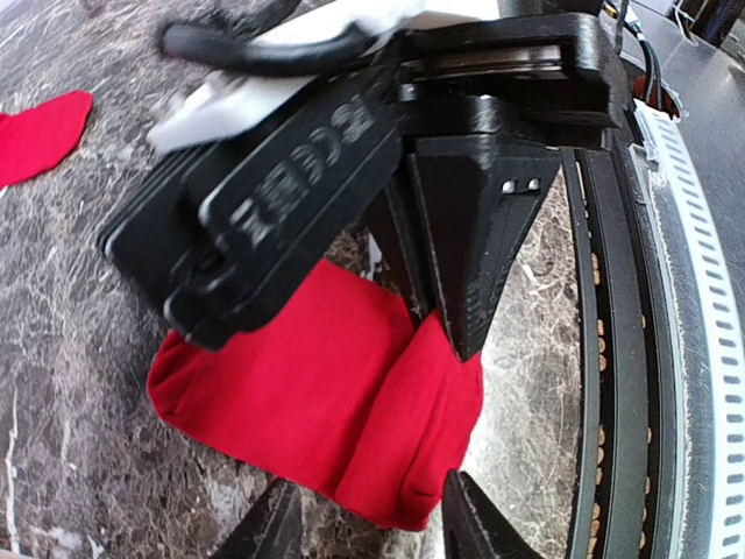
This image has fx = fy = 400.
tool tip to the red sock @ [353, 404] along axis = 4.3 cm.
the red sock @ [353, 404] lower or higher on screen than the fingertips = Higher.
